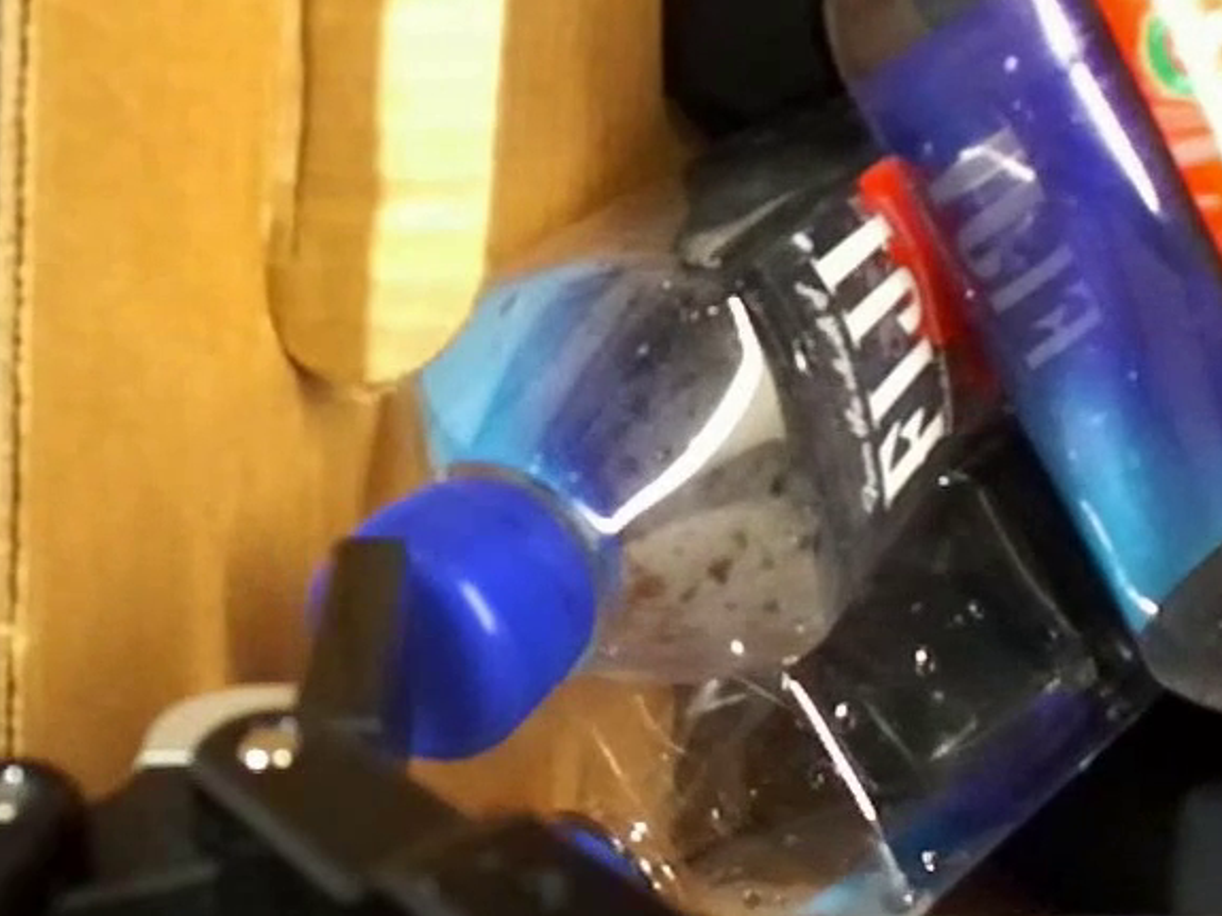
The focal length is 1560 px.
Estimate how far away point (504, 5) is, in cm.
20.3
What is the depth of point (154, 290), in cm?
18.9
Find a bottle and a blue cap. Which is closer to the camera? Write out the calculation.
Bottle: pixel (698, 394), depth ≈ 20.6 cm
Blue cap: pixel (500, 602), depth ≈ 17.6 cm
Depths: 17.6 < 20.6
Answer: blue cap
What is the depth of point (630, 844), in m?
0.243
